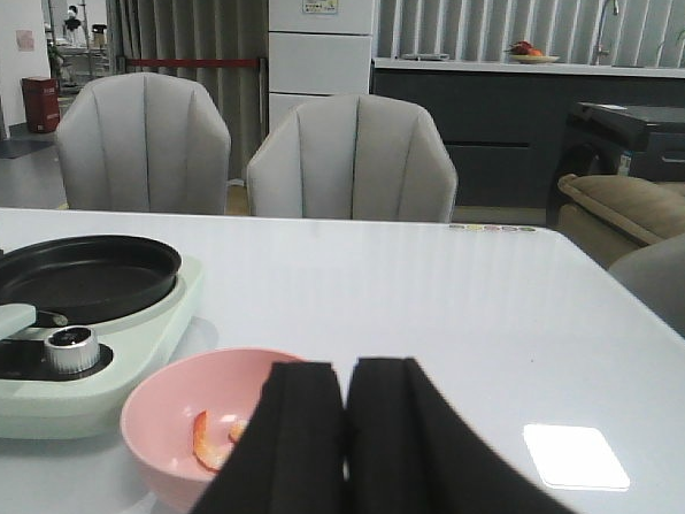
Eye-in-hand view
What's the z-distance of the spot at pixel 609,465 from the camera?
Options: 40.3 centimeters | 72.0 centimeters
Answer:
40.3 centimeters
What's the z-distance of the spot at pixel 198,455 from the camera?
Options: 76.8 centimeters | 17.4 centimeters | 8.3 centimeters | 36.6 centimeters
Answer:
36.6 centimeters
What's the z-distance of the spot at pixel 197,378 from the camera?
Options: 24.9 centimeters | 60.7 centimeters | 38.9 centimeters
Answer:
38.9 centimeters
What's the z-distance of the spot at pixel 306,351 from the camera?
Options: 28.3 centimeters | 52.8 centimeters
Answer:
52.8 centimeters
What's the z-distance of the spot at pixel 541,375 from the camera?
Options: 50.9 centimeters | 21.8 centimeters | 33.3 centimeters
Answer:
50.9 centimeters
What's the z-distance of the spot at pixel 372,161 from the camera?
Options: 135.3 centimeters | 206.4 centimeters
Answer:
135.3 centimeters
